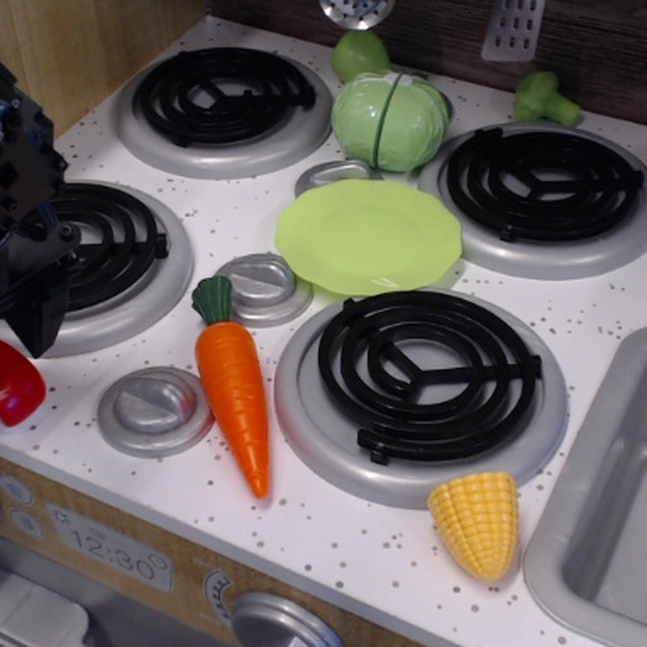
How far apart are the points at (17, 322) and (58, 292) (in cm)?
5.0
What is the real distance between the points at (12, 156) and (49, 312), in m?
0.119
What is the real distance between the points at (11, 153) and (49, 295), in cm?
11.0
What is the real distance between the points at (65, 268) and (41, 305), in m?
0.020
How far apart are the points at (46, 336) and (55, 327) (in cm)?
0.6
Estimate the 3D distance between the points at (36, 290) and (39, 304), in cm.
0.6
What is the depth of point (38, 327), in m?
0.445
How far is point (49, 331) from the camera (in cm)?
45.1
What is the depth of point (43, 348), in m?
0.462
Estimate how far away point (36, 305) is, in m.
0.430
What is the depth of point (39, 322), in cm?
44.0
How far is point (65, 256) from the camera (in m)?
0.433
